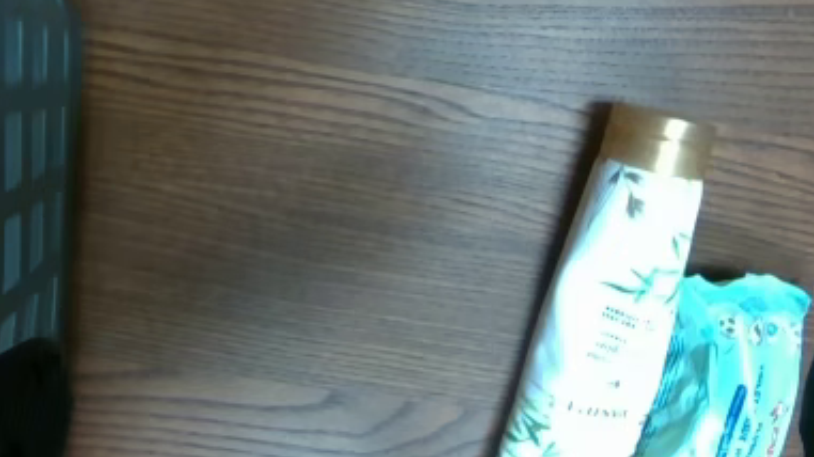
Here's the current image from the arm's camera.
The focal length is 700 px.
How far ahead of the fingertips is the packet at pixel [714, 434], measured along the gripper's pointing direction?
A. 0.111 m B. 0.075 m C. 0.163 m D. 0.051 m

C

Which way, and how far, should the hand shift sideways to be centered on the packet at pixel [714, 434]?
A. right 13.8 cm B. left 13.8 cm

A

